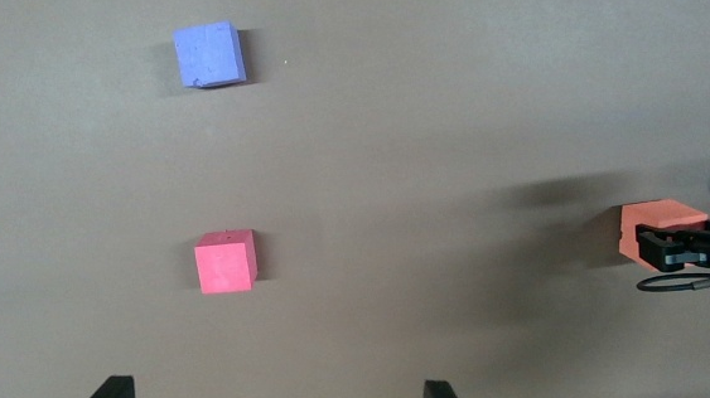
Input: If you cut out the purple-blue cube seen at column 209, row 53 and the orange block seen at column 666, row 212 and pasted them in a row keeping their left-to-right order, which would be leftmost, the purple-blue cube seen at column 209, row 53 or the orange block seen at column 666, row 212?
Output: the purple-blue cube
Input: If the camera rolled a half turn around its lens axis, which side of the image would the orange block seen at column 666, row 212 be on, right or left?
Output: left
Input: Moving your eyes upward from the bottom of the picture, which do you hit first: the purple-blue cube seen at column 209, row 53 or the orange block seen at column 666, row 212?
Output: the orange block
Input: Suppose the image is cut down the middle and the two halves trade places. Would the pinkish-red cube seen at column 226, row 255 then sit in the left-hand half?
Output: no
